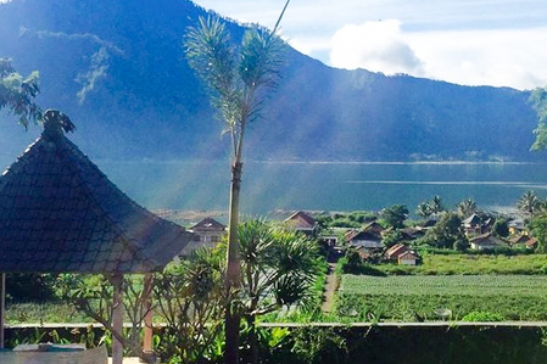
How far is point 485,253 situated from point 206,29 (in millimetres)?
63971

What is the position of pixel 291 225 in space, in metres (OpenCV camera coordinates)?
(0.28, 0.66, 10.49)

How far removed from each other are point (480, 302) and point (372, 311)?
831 cm

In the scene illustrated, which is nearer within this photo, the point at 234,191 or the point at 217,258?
the point at 234,191

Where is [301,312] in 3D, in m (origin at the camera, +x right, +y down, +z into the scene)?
(0.46, 2.10, 11.17)

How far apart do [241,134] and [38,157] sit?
8.83ft

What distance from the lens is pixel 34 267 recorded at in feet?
24.4

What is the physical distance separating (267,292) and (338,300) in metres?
32.9

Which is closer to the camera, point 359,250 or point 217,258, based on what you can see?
point 217,258

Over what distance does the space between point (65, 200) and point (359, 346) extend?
17.5 ft

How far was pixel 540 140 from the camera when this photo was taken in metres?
19.3

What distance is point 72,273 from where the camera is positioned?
7497mm

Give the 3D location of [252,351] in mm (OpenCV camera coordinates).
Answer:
(-276, 2292, 9404)

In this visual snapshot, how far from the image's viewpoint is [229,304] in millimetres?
7032

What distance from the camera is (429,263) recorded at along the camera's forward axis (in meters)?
62.5

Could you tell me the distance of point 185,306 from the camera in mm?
6729

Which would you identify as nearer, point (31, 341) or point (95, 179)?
point (95, 179)

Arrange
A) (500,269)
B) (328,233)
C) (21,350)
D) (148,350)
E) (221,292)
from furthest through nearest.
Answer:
(328,233) > (500,269) > (148,350) > (21,350) > (221,292)

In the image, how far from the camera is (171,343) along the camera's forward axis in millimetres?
6769

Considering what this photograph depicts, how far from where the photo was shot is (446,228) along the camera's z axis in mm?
75590

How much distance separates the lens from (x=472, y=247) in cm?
7088

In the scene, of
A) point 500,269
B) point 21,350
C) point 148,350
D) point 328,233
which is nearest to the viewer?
point 21,350

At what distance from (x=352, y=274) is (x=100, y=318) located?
5201 cm
